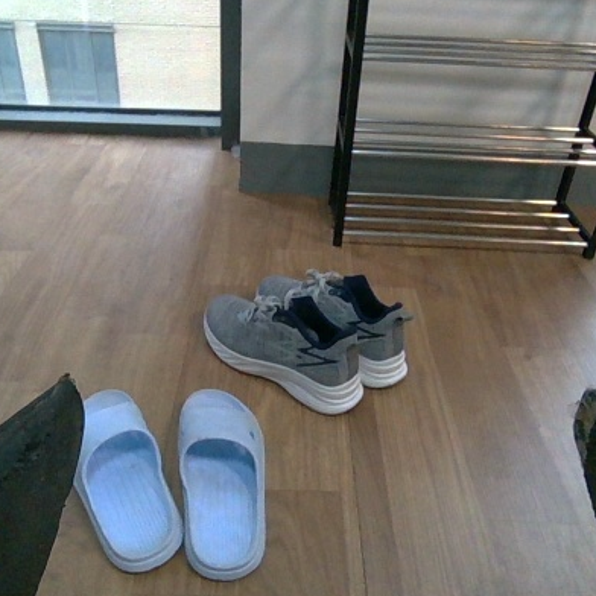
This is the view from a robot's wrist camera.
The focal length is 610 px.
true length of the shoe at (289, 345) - 24.2 cm
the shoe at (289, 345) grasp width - 12.0 cm
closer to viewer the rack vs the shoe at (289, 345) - The shoe
